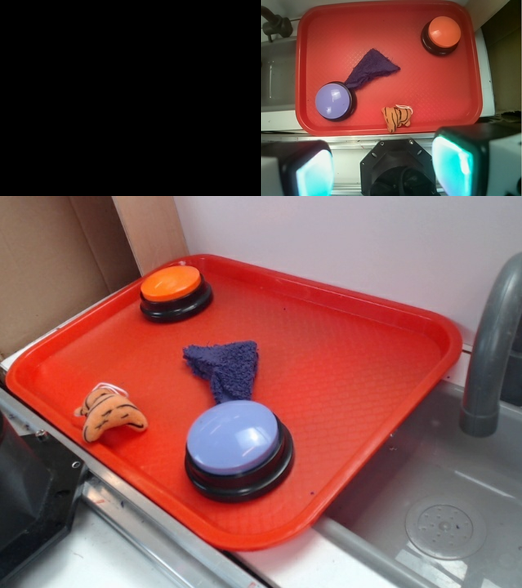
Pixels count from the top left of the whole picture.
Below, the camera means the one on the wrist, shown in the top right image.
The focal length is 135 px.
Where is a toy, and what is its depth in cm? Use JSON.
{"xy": [396, 116], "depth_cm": 26.0}
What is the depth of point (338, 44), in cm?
30.5
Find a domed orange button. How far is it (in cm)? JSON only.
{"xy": [443, 33], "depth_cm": 27.7}
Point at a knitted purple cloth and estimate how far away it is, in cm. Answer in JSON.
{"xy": [368, 71], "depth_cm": 27.3}
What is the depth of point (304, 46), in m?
0.301
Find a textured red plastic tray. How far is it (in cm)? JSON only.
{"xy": [457, 81], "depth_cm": 30.4}
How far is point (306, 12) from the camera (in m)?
0.304
